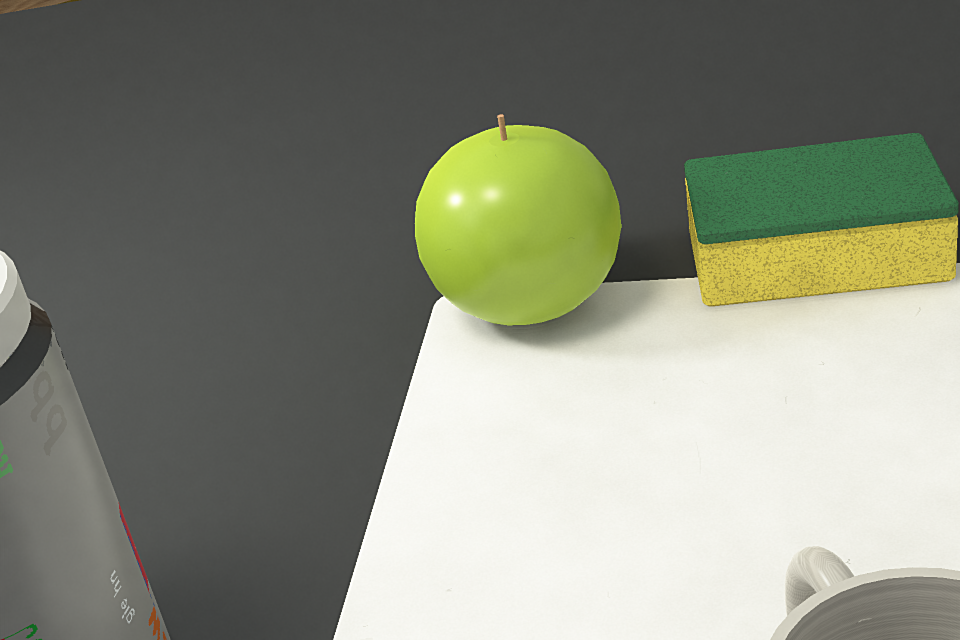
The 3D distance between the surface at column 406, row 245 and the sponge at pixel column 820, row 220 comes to 0.200 m.
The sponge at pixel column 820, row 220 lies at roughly 0.541 m from the camera.
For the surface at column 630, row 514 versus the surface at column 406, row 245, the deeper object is the surface at column 406, row 245.
